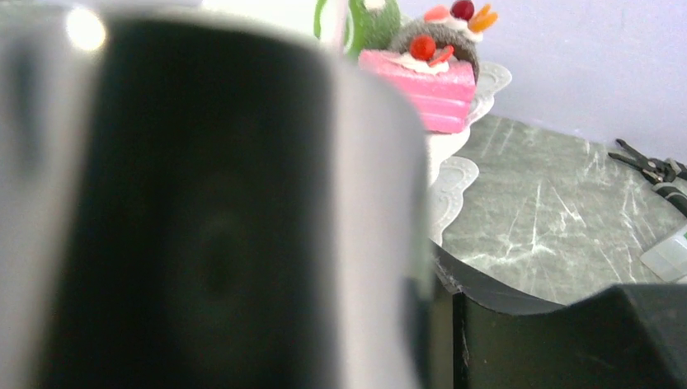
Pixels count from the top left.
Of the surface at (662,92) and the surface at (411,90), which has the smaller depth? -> surface at (411,90)
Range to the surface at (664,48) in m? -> 0.367
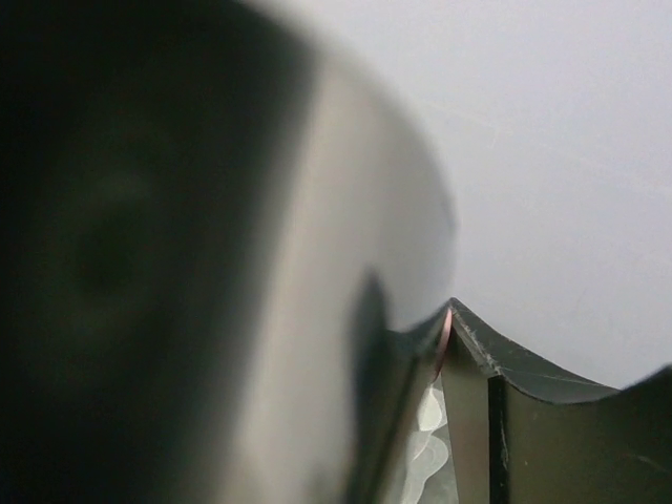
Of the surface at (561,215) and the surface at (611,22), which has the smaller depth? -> surface at (611,22)
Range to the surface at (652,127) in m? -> 0.326
